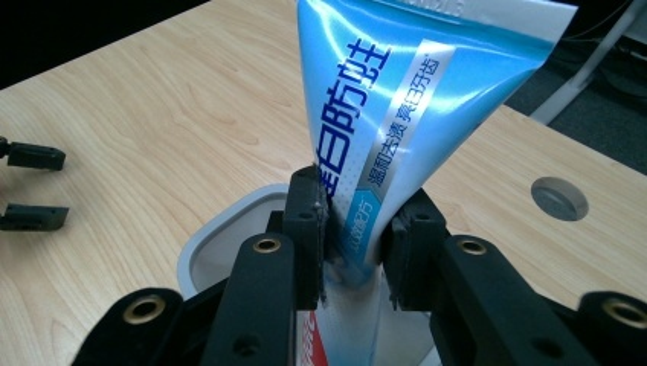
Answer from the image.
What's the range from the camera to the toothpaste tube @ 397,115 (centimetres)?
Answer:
7.7 cm
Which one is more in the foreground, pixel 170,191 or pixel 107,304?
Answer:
Pixel 107,304
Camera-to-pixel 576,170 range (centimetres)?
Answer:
32.5 cm
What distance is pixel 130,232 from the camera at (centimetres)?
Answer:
28.7 cm
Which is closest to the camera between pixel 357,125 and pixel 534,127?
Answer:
Pixel 357,125
